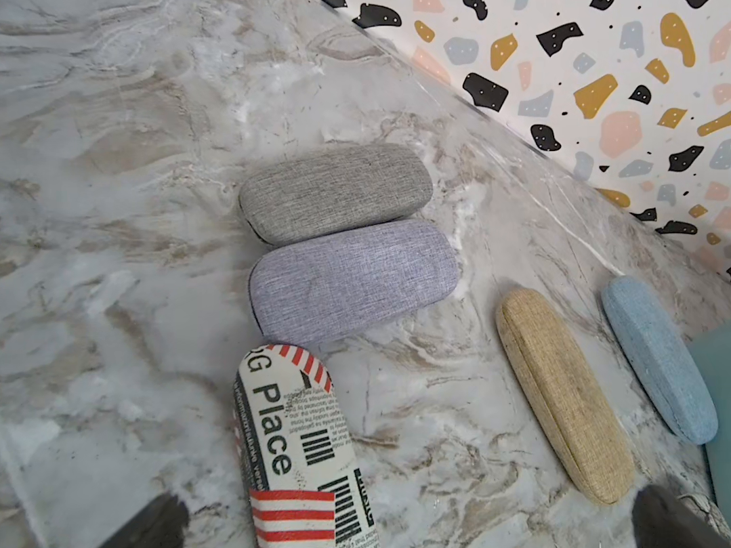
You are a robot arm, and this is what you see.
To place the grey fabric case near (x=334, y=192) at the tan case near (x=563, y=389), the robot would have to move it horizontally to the right in the image.
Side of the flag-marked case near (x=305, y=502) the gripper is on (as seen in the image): right
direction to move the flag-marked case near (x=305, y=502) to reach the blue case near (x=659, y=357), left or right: right
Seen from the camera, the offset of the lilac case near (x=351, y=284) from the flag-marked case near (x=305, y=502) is 1.3 cm to the right, 9.2 cm up and 7.5 cm forward.
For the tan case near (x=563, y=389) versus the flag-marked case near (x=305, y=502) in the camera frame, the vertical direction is up.
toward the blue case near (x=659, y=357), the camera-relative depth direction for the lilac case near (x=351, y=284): farther
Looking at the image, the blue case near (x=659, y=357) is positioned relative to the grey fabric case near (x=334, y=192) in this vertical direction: down.
